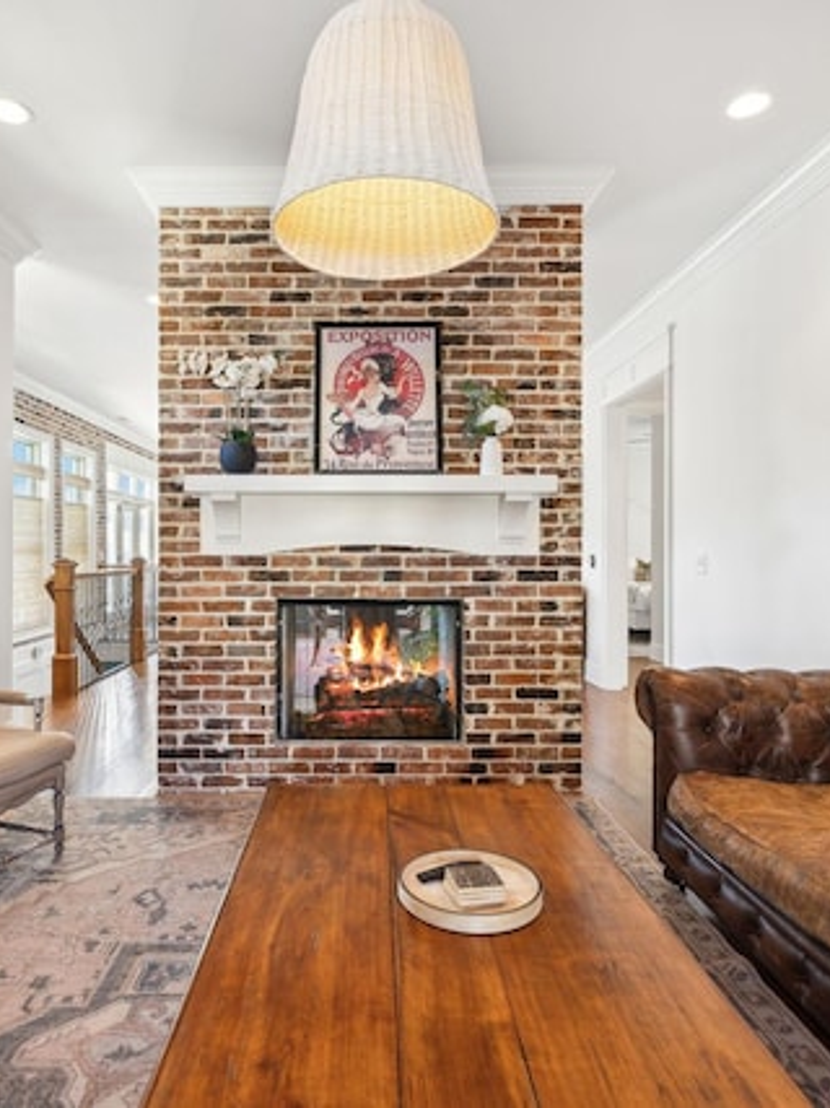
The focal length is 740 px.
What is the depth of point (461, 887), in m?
1.464
